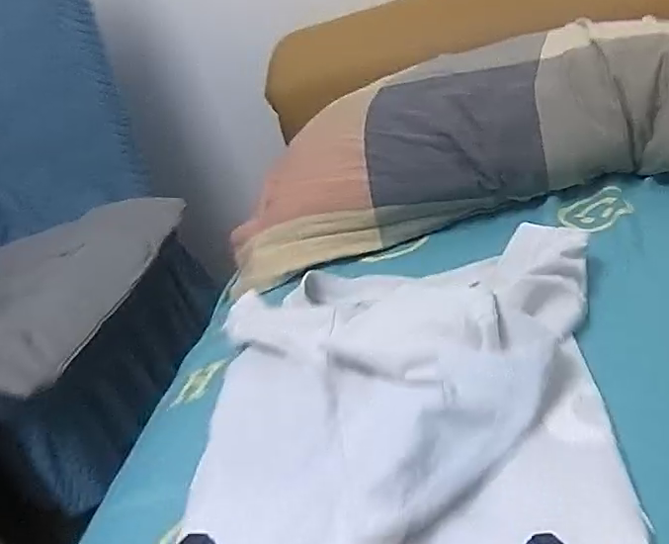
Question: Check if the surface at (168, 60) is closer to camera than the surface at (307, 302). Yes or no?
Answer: No

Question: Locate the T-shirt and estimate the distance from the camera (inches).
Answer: (406, 454), 14.2 inches

